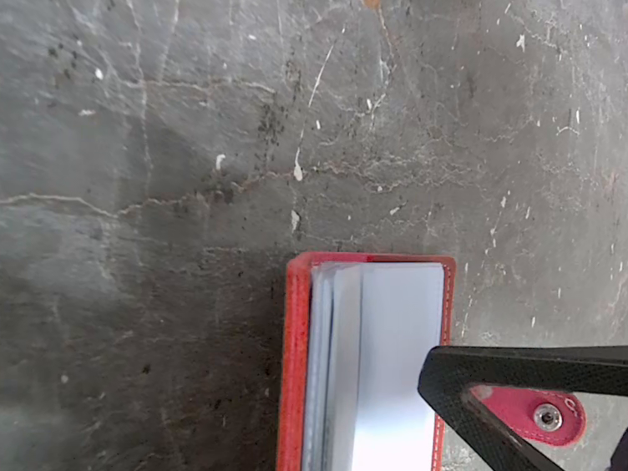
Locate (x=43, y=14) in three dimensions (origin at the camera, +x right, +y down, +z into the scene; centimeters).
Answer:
(-4.7, -3.6, 9.9)

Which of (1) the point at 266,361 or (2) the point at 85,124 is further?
(1) the point at 266,361

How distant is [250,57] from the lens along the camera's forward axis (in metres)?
0.14

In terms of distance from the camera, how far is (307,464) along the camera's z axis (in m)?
0.10

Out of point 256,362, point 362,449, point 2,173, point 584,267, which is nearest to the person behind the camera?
point 2,173

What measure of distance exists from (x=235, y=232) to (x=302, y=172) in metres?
0.03

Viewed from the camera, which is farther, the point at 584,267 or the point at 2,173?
the point at 584,267

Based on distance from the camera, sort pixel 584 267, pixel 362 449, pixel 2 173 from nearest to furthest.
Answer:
pixel 2 173
pixel 362 449
pixel 584 267

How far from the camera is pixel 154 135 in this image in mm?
118

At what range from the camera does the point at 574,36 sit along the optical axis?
354mm

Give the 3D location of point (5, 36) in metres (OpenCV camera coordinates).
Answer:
(-0.052, -0.031, 0.094)

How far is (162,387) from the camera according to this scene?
119 millimetres

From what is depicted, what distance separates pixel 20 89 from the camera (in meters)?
0.10

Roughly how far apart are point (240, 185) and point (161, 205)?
0.078 feet

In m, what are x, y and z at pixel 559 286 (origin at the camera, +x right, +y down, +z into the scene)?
(0.157, 0.032, 0.366)

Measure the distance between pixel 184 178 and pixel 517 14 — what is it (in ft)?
0.70

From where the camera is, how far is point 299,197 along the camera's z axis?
15.6 cm

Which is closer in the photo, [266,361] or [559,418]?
[266,361]

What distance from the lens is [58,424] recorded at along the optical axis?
0.10 metres

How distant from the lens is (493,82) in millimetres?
259

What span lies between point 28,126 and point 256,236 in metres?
0.06

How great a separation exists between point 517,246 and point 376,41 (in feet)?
0.51

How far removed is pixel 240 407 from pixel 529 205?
0.22 meters
